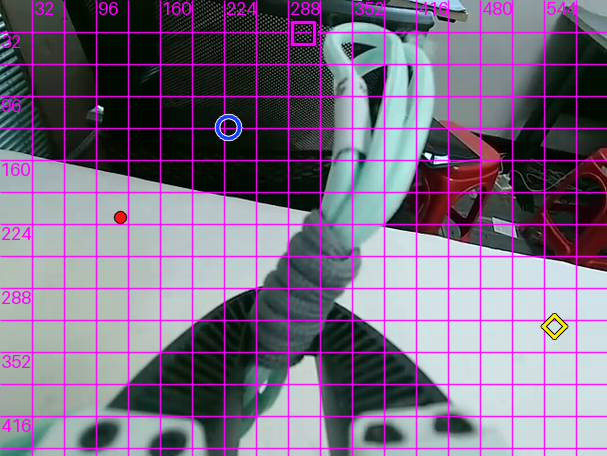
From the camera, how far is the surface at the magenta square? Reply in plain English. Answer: Roughly 490 millimeters.
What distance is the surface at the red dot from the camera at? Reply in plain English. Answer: It's 405 millimeters away.
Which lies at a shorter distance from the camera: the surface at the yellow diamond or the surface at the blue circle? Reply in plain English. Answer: The surface at the yellow diamond is nearer the lens.
